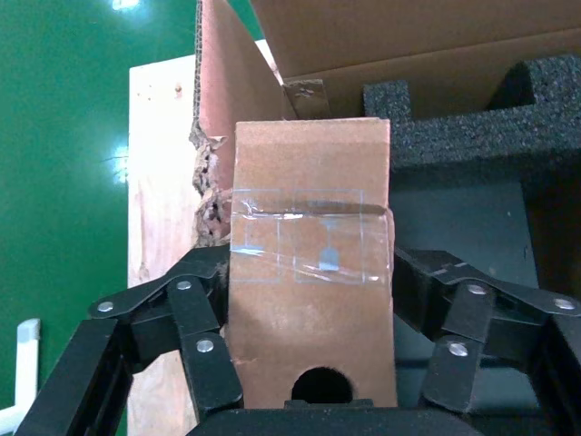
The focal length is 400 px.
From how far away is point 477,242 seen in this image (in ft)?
1.160

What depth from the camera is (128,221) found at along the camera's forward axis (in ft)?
1.369

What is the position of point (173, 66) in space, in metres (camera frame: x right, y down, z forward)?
(-0.128, -0.165, 0.429)

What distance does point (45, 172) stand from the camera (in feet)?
1.479

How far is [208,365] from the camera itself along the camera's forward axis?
0.086m

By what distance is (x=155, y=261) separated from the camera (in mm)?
405

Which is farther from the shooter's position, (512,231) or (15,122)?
(15,122)

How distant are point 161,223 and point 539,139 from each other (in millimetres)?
337

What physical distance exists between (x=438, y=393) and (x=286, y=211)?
7.2cm

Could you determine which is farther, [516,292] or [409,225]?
[409,225]

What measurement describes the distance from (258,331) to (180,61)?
1.255ft

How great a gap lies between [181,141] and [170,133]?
0.016m

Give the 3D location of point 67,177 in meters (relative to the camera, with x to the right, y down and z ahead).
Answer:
(-0.255, -0.046, 0.444)

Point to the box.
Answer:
(313,228)

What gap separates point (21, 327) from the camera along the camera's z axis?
0.420 meters

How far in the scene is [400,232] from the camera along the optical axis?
36.8 cm

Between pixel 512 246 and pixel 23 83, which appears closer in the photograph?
pixel 512 246

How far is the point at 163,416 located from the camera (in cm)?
37.1
